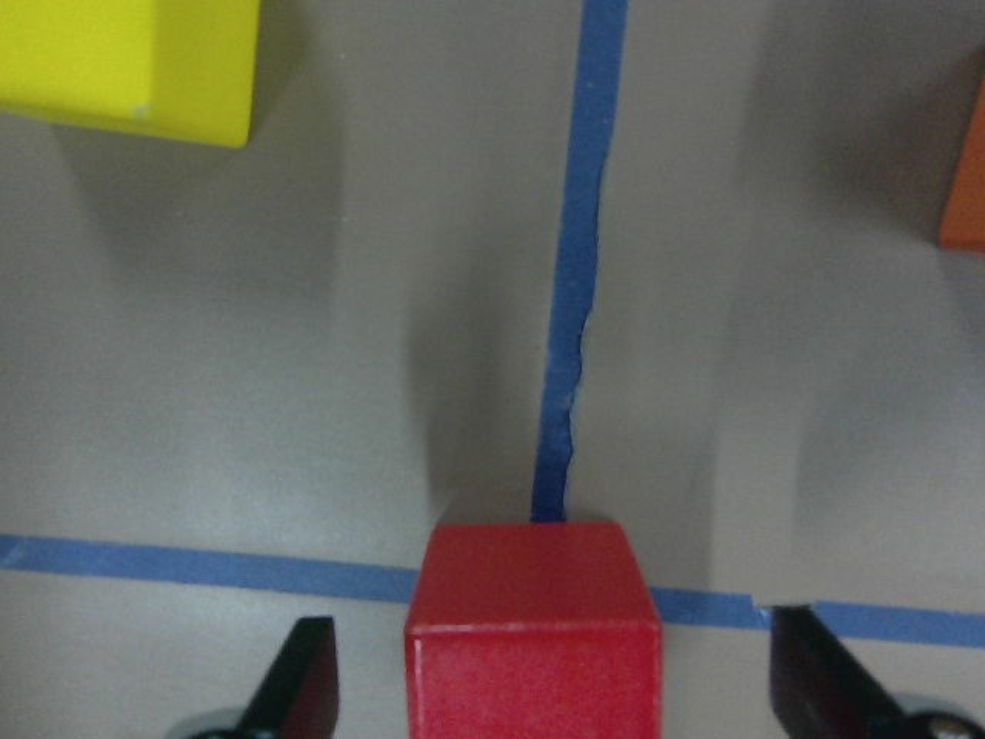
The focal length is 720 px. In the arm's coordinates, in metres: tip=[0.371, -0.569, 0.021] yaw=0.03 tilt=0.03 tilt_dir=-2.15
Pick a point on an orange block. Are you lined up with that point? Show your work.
Orange block: pixel (962, 230)
Where the gripper would land: (548, 629)
Offset right in the picture ~ 0.092 m
Offset up in the picture ~ 0.087 m
Picture right, in the arm's axes = (cos(yaw), sin(yaw)) = (cos(0.03), sin(0.03)) = (1.000, 0.030)
Picture up, in the arm's axes = (-sin(yaw), cos(yaw)) = (-0.030, 1.000)
Move = offset right * picture right + offset up * picture up = 0.092 * (1.000, 0.030) + 0.087 * (-0.030, 1.000) = (0.089, 0.090) m
Goal = tip + move = (0.371, -0.569) + (0.089, 0.090) = (0.460, -0.479) m
Distance to move = sqrt(0.089**2 + 0.090**2) = 0.127 m
Lined up (within 0.02 m)? 0.127 >= 0.02, so no
